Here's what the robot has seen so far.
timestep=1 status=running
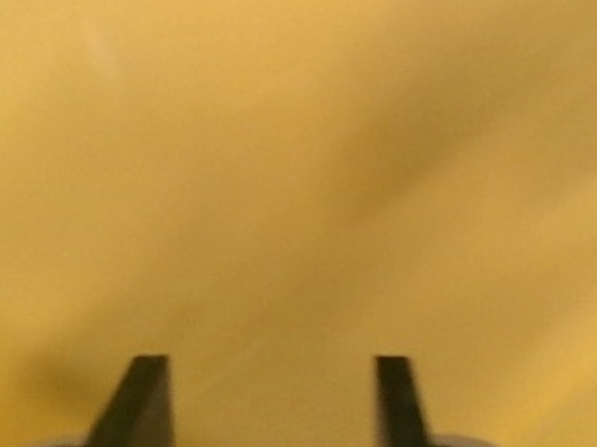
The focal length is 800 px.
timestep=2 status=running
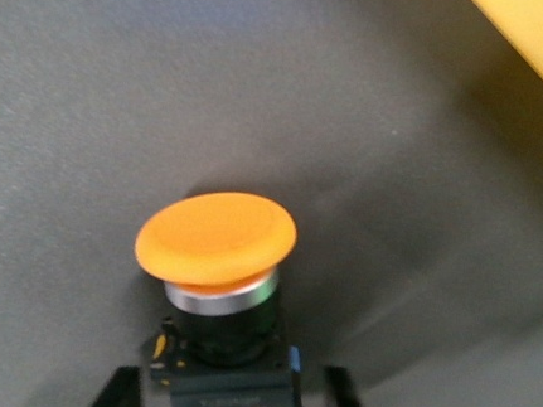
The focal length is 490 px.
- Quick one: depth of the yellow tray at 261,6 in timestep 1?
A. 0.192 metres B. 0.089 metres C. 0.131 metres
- A.
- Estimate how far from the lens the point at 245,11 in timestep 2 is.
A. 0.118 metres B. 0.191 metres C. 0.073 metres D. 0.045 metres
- A.
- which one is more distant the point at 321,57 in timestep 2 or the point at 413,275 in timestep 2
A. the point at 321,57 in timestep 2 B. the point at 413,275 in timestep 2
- B.
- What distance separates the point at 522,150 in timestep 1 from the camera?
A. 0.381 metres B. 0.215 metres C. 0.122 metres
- B.
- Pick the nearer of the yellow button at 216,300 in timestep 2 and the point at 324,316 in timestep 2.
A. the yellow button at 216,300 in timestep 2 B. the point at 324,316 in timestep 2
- A.
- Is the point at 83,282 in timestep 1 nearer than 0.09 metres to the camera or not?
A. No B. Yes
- A.
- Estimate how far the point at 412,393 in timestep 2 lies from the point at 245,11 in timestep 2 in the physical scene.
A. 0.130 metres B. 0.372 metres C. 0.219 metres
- A.
